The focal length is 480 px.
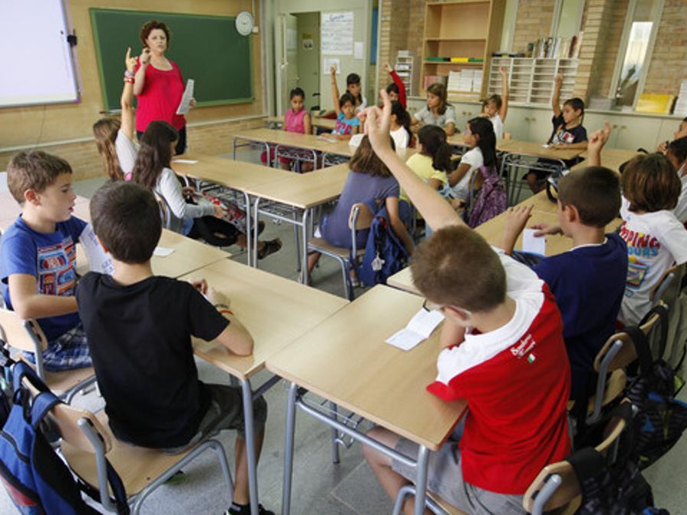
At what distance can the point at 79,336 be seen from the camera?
1.79 metres

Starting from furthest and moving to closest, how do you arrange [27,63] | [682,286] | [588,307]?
[27,63]
[682,286]
[588,307]

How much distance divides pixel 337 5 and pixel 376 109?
701 centimetres

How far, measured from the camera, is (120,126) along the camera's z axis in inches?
130

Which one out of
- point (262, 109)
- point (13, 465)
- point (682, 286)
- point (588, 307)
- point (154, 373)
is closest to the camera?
point (13, 465)

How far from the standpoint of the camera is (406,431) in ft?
3.82

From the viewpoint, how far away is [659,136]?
18.6 ft

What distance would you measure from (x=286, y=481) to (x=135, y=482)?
1.70 feet

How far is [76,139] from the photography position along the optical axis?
241 inches

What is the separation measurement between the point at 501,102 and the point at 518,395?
567 cm

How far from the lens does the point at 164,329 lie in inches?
48.5

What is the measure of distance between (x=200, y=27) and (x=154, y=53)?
357 cm

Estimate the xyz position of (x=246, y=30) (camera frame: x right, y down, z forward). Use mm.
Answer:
(-1616, -3737, 7812)

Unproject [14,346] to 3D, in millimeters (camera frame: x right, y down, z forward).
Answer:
(-1111, 299, 1545)

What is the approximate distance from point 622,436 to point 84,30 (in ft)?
22.8

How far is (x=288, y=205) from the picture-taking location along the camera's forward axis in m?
3.32

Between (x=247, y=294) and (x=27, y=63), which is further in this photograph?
(x=27, y=63)

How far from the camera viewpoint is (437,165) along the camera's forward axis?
3399 millimetres

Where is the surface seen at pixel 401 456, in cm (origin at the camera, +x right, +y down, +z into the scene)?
(15, 52, 126)

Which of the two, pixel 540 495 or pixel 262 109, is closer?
pixel 540 495

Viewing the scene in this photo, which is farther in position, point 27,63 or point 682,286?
point 27,63

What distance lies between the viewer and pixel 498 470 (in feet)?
3.87

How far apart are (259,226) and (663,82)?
210 inches
